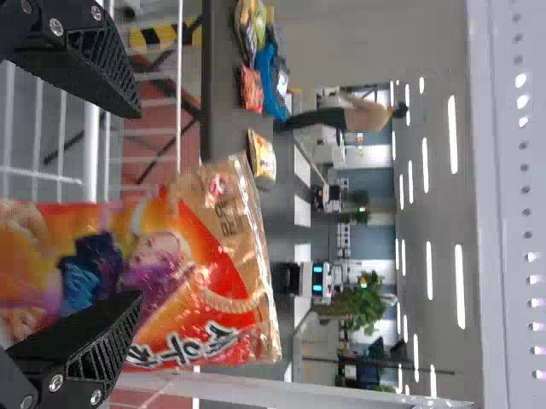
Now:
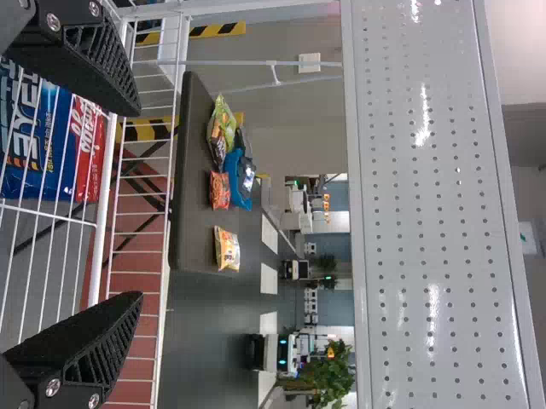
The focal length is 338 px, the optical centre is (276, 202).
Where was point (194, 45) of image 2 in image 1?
out of view
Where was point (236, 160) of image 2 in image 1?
[269, 59]
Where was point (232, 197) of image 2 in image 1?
[265, 102]
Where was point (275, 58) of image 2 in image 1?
out of view
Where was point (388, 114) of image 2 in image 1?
out of view
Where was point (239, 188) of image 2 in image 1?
[272, 92]
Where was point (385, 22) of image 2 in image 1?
out of view
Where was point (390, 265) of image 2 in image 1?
[528, 17]
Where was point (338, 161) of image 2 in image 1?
[381, 65]
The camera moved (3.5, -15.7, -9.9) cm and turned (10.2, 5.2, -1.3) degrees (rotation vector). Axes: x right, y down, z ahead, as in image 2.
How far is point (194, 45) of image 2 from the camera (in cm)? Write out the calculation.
Same point in image 1: out of view, so can't triangulate
Depth ≈ 205.4 cm
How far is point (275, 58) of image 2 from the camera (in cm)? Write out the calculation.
Same point in image 1: out of view, so can't triangulate
Depth ≈ 189.1 cm
